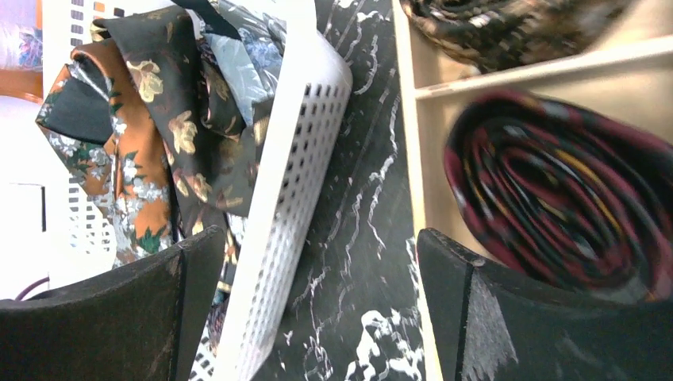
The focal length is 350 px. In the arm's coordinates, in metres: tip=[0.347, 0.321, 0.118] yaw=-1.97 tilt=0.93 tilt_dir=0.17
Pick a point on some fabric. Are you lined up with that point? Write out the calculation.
Fabric: pixel (559, 175)
Going straight down, the gripper lands at: (412, 203)
Offset right in the image ≈ 0.085 m
Offset up in the image ≈ 0.026 m
Image right, in the arm's axes = (cos(yaw), sin(yaw)) = (cos(-1.97), sin(-1.97)) = (-0.389, -0.921)
Image up, in the arm's axes = (-sin(yaw), cos(yaw)) = (0.921, -0.389)
Move = offset right × image right + offset up × image up = 0.085 × (-0.389, -0.921) + 0.026 × (0.921, -0.389) = (-0.009, -0.088) m
Target = tip + move = (0.347, 0.321) + (-0.009, -0.088) = (0.338, 0.233) m
Distance to move = √((-0.009)² + (-0.088)²) = 0.088 m
Lined up (within 0.02 m)? 0.088 ≥ 0.02, so no
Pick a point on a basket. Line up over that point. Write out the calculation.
Basket: pixel (312, 136)
Going straight down, the gripper lands at: (412, 203)
Offset right in the image ≈ -0.042 m
Offset up in the image ≈ 0.044 m
Image right, in the arm's axes = (cos(yaw), sin(yaw)) = (cos(-1.97), sin(-1.97)) = (-0.389, -0.921)
Image up, in the arm's axes = (-sin(yaw), cos(yaw)) = (0.921, -0.389)
Move = offset right × image right + offset up × image up = -0.042 × (-0.389, -0.921) + 0.044 × (0.921, -0.389) = (0.057, 0.022) m
Target = tip + move = (0.347, 0.321) + (0.057, 0.022) = (0.404, 0.343) m
Distance to move = √(0.057² + 0.022²) = 0.061 m
Already lined up (within 0.02 m)? 0.061 ≥ 0.02, so no
